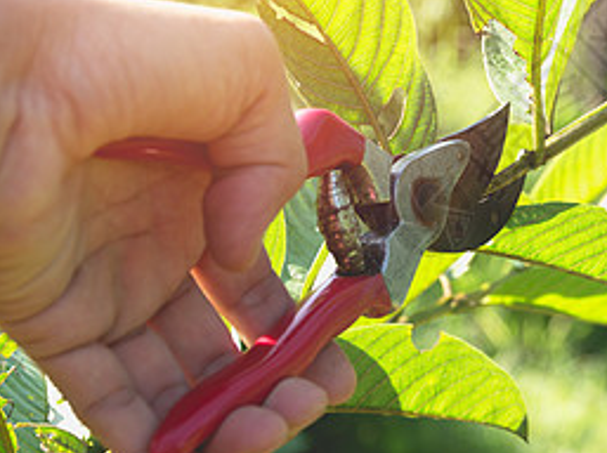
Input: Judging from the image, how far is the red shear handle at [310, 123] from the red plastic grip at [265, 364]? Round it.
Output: Estimated: 9cm.
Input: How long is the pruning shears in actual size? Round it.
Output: Somewhere around 19cm.
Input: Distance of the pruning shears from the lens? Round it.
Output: 67cm.
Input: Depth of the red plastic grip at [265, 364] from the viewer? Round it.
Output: Roughly 62cm.
